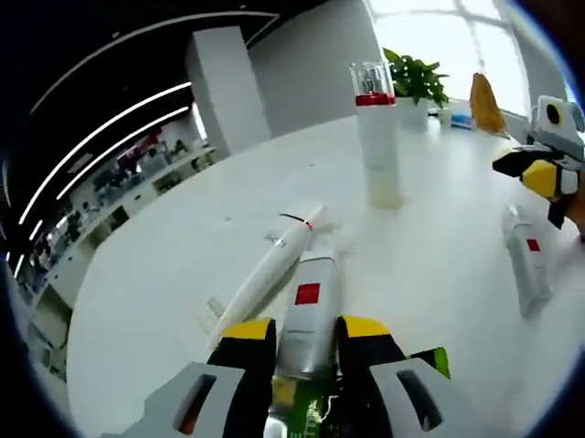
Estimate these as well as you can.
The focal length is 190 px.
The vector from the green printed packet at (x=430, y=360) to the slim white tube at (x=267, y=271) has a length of 13.2 centimetres.
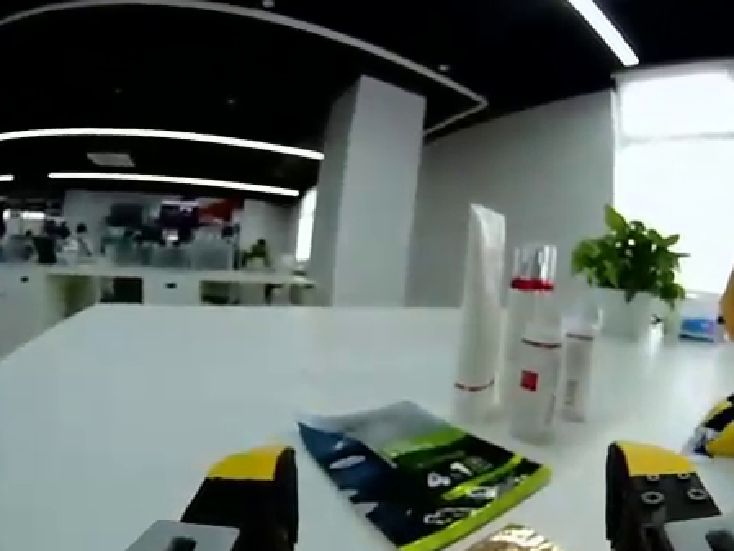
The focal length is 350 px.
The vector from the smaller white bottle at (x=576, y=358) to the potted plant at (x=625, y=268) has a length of 70.1 centimetres.
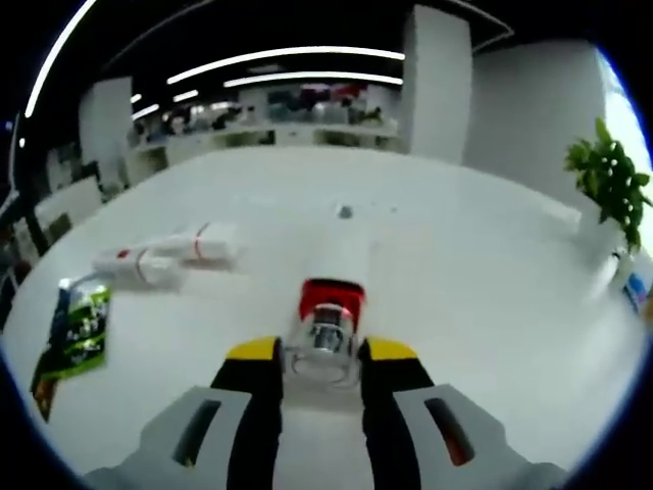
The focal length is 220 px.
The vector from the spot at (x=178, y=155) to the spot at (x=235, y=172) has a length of 250.7 centimetres.
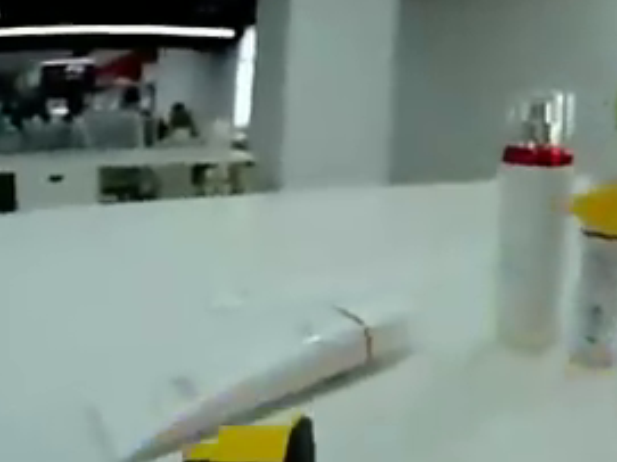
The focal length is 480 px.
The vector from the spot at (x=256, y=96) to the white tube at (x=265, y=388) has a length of 291.6 centimetres.
